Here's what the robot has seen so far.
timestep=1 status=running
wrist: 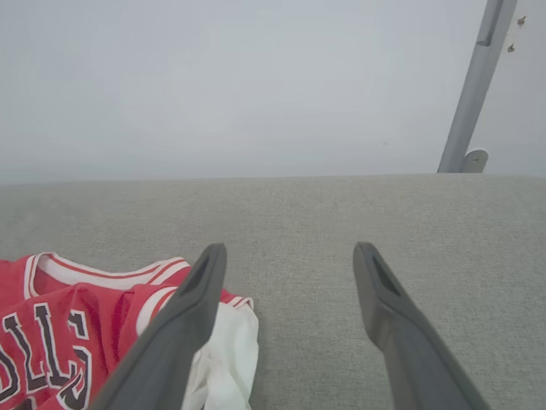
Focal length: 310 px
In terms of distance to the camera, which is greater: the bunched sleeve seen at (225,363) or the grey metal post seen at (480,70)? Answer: The grey metal post is further.
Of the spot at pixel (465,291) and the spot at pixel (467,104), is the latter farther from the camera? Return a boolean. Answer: true
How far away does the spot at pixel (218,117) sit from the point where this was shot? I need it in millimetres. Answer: About 532 millimetres from the camera.
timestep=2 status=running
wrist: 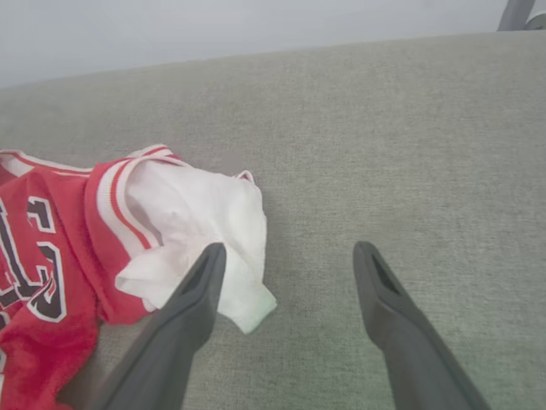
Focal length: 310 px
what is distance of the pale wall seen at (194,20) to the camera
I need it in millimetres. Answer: The depth is 452 millimetres.
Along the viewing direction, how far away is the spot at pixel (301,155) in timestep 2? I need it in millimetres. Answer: It's roughly 230 millimetres from the lens.
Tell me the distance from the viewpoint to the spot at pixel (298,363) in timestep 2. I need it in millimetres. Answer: The spot at pixel (298,363) in timestep 2 sits about 163 millimetres away.
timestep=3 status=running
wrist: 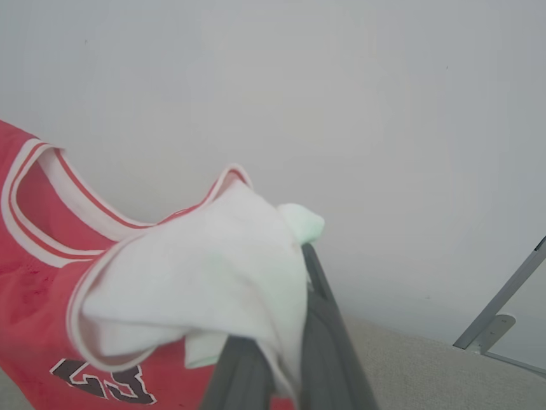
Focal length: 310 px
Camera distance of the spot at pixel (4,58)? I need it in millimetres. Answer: Its depth is about 547 millimetres.
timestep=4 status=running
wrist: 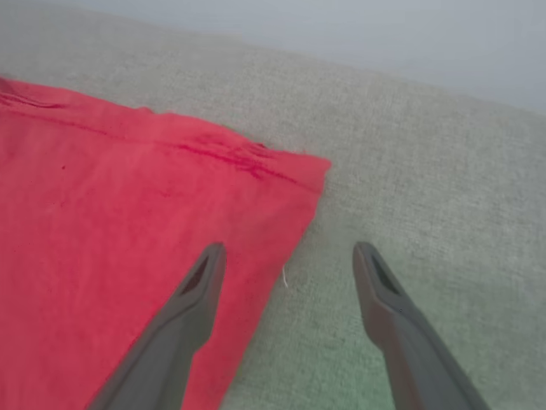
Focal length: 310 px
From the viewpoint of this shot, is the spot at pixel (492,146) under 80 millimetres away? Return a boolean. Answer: false
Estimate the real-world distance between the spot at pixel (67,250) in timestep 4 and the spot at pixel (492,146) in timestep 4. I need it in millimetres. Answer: Around 252 millimetres.
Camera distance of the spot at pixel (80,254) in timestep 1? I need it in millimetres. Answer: 346 millimetres or so.
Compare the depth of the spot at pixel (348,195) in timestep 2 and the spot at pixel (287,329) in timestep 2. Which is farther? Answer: Looks like the spot at pixel (348,195) in timestep 2.
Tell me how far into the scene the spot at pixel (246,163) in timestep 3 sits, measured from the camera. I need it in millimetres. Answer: Somewhere near 568 millimetres.
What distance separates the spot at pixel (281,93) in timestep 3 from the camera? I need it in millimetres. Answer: I'd estimate 468 millimetres.
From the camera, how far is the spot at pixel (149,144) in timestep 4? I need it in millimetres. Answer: Estimated at 191 millimetres.
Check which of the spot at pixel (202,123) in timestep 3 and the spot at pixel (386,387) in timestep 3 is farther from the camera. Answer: The farther one is the spot at pixel (202,123) in timestep 3.
